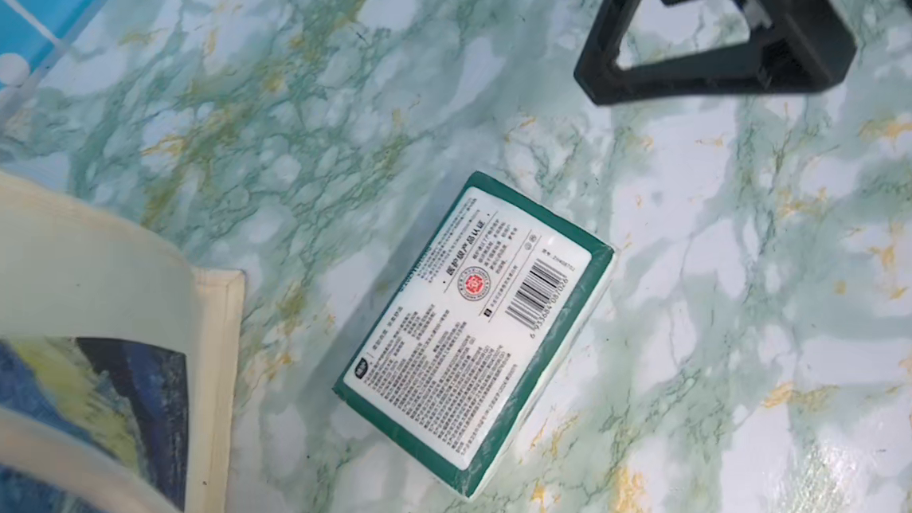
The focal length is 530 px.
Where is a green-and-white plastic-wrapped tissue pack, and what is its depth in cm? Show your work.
Location: (452, 366)
Endpoints: (401, 446), (549, 212)
Size in the image = √((549 - 401)² + (446 - 212)²) = 277 px
True size ≈ 13.5 cm
Distance = focal length × true size / size in the image = 530 × 13.5 / 277 = 25.8 cm
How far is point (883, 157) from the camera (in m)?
0.33
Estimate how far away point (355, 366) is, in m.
0.28
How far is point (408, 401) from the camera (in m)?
0.27
